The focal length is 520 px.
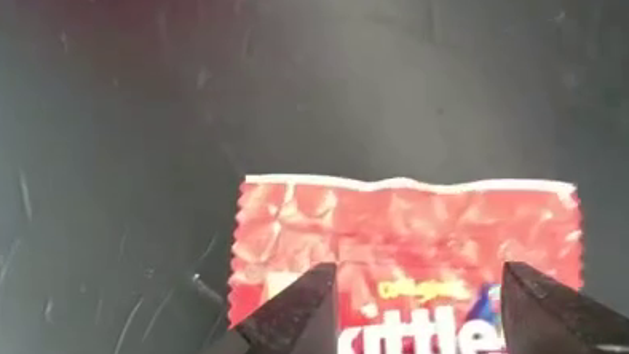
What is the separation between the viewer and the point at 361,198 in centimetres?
12.9

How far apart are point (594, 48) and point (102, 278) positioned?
5.48 inches

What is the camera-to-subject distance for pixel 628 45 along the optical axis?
0.127 metres

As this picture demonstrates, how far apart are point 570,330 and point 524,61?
8.1 centimetres

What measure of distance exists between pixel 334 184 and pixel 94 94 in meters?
0.069

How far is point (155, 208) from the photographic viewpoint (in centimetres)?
13.8

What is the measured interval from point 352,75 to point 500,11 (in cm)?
4.3

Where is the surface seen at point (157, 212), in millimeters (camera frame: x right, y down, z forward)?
(-40, 9, 137)

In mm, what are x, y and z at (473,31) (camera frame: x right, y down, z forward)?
(42, -38, 133)

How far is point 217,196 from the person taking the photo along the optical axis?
136 mm

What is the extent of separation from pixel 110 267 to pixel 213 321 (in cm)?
3.0

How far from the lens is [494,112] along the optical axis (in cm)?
12.9

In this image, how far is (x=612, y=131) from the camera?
124mm

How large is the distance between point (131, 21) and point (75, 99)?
26 millimetres

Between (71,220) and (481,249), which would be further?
(71,220)

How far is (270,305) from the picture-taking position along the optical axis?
82 mm

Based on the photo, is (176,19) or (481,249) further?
(176,19)

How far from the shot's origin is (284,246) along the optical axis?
12.8 centimetres

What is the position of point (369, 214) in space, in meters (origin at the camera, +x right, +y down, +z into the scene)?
(0.014, 0.009, 0.127)

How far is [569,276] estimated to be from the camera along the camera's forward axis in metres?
0.116
